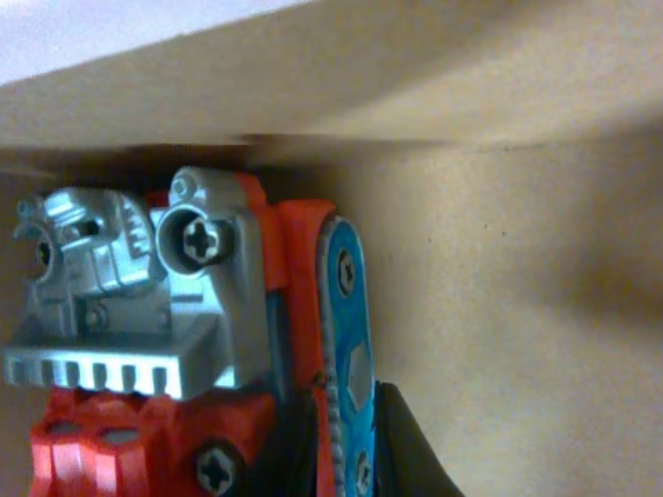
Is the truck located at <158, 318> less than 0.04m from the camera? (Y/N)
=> N.
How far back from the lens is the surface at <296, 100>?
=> About 6.3cm.
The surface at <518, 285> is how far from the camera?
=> About 11.9cm.
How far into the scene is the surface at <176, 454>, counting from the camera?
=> About 8.0cm.
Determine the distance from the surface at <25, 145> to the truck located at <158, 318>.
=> About 3.9cm.
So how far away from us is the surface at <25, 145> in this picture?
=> About 8.0cm.
